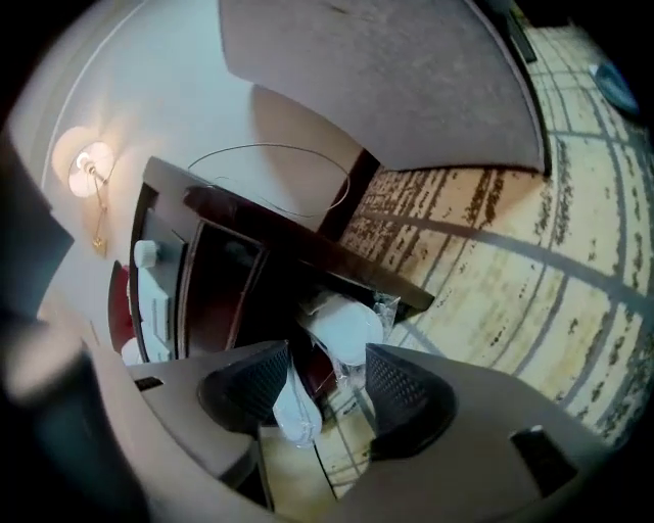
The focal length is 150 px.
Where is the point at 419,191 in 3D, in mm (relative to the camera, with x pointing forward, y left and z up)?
(387, -266, 211)

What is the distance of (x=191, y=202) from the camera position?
10.7cm

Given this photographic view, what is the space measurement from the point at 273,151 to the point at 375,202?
1.489 feet

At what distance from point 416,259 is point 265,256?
1.061 feet

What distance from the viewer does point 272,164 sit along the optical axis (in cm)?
53.0

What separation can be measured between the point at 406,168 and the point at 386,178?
12.8cm

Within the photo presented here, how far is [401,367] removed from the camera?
0.213 feet

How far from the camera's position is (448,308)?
23.0cm

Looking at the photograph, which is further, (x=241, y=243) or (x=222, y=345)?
(x=222, y=345)

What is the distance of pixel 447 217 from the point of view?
0.29 m

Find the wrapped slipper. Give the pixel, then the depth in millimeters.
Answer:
(343, 327), 192 millimeters

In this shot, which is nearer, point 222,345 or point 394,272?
point 222,345

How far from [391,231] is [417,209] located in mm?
95

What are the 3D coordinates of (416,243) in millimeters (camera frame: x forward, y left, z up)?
(346, -216, 50)

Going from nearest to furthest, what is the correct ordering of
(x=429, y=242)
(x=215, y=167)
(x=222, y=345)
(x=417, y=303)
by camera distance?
1. (x=222, y=345)
2. (x=417, y=303)
3. (x=429, y=242)
4. (x=215, y=167)

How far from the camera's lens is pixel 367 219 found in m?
0.57

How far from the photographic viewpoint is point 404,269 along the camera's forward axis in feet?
1.15

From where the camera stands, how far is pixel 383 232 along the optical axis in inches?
18.34
